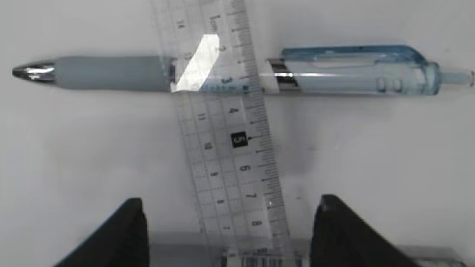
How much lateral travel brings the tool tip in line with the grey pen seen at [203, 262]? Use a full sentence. For the fingers to line up with the grey pen seen at [203, 262], the hand should shift 0.8 centimeters left.
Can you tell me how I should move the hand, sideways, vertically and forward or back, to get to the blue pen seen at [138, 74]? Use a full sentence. In the tool frame, the blue pen seen at [138, 74] is offset from the fingertips by 2.8 centimeters left, 2.8 centimeters up and 3.5 centimeters forward.
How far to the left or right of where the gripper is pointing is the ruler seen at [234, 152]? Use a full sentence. Measured left/right from the fingertips, the ruler seen at [234, 152] sits 0.3 centimeters right.
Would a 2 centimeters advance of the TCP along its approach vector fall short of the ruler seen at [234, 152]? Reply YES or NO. YES.
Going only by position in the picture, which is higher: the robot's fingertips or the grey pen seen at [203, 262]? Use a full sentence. The robot's fingertips are higher in the picture.
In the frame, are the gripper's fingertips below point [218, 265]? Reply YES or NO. NO.
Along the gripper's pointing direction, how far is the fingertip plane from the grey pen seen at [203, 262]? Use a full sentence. Measured along the approach axis, the fingertips are short of the grey pen seen at [203, 262] by 1.8 centimeters.
